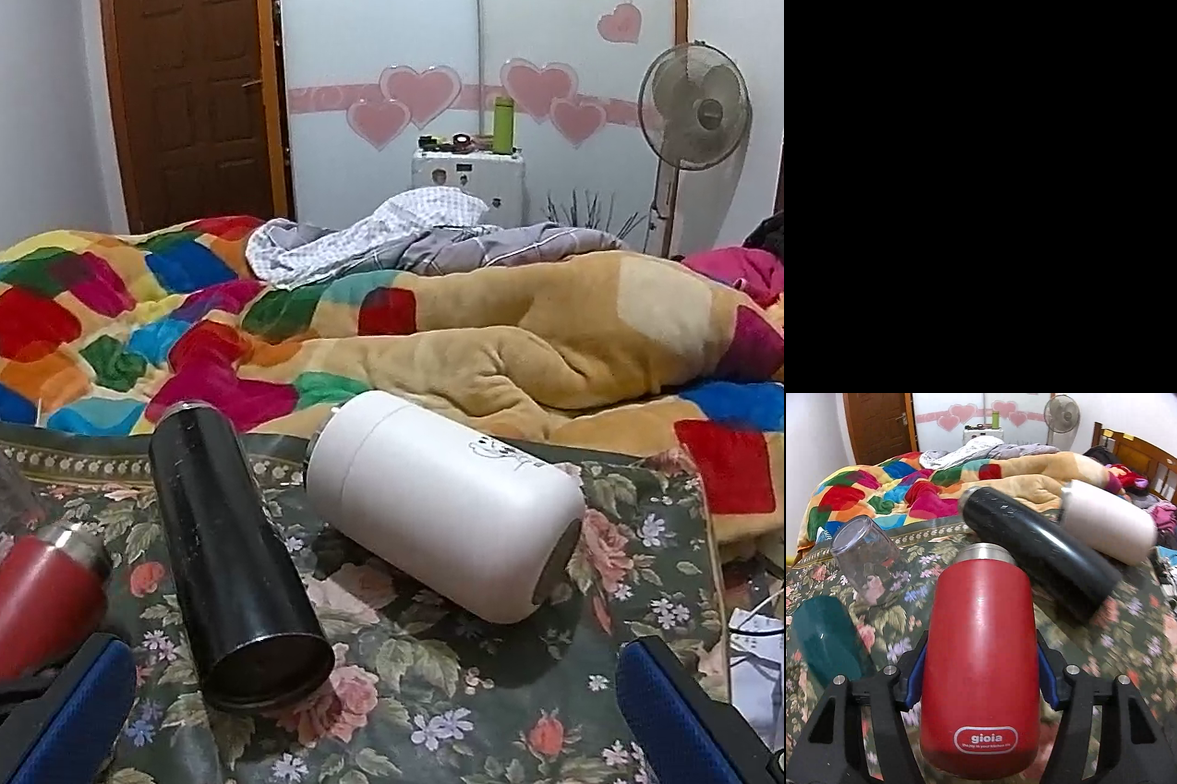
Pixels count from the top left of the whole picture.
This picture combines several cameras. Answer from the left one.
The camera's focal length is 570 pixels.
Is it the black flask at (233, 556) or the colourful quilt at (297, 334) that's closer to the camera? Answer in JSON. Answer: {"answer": "black flask"}
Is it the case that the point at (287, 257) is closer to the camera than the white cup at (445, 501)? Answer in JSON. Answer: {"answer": false}
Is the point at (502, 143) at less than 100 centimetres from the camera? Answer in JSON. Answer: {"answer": false}
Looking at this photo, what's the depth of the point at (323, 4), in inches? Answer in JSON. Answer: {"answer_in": 66.5}
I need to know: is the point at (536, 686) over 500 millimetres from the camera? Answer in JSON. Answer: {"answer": false}
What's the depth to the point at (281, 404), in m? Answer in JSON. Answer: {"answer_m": 0.629}
